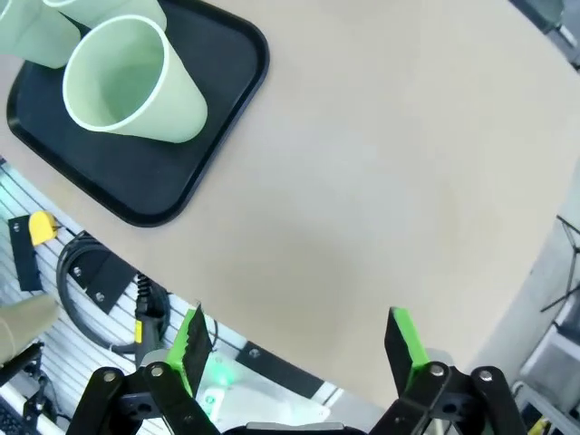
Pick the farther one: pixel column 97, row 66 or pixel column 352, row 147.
pixel column 352, row 147
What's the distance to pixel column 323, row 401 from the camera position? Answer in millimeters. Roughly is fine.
approx. 528 millimetres
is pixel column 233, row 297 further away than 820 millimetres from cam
no
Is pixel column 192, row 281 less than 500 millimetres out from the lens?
yes
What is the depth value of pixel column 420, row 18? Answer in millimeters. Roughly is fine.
approx. 328 millimetres
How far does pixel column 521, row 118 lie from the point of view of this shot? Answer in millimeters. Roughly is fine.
approx. 346 millimetres
